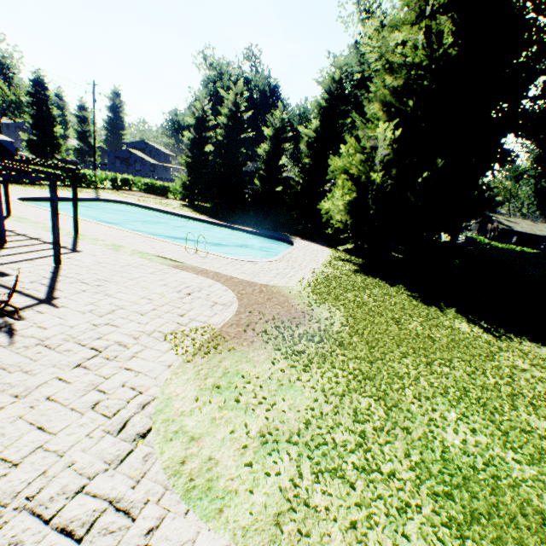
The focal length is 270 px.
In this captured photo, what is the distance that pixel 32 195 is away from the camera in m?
21.5

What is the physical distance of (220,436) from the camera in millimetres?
4496

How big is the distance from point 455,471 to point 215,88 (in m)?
51.3

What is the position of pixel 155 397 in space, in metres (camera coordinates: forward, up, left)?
(4.99, -2.29, 2.15)

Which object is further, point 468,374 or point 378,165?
point 378,165

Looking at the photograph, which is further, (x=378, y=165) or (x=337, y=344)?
(x=378, y=165)

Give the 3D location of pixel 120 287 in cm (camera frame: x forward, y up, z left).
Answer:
(905, -47, 505)

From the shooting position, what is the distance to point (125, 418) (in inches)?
177

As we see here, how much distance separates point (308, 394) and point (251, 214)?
3223 centimetres

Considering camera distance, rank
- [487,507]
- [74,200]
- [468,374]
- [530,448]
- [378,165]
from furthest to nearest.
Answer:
[378,165] → [74,200] → [468,374] → [530,448] → [487,507]

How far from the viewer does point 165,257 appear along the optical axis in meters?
13.3

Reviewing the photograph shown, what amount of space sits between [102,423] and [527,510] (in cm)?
674

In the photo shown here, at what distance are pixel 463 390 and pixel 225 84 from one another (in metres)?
50.6

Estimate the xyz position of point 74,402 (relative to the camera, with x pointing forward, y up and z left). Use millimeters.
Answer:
(4609, -2182, 3349)

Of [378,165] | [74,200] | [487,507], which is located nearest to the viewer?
[487,507]

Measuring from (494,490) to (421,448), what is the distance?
108 centimetres

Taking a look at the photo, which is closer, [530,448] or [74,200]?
[530,448]

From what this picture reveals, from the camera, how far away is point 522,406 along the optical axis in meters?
6.69

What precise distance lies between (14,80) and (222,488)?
11208 centimetres

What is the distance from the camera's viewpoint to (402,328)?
9.83m

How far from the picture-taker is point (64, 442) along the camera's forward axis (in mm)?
3953

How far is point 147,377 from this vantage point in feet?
17.8

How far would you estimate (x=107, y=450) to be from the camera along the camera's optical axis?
394 centimetres
